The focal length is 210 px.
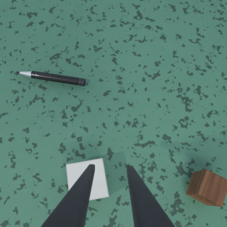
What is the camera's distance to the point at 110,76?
33.3 centimetres

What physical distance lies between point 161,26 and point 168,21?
0.018 meters

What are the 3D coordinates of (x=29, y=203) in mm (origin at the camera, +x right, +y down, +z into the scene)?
(-106, 113, 263)

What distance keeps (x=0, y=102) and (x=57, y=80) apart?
9.0 cm

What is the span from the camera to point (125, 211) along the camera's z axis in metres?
0.265

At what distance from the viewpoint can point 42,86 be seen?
321 millimetres

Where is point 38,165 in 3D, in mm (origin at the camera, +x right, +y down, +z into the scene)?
(-101, 69, 280)

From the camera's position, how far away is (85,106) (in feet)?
1.026

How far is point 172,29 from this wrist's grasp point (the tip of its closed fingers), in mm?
301

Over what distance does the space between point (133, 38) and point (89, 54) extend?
0.081 metres

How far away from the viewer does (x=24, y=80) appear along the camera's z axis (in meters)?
0.324

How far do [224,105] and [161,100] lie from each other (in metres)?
0.096

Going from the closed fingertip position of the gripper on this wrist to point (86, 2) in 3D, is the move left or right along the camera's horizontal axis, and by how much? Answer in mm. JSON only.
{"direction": "left", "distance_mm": 47}

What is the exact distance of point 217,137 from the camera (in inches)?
12.02

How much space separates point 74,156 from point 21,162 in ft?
0.233

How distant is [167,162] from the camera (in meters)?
0.289

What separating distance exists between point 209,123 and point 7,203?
29.5 centimetres

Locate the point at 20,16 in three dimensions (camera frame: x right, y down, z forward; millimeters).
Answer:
(-164, -171, 368)

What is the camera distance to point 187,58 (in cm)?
35.2

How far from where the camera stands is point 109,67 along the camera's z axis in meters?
0.339
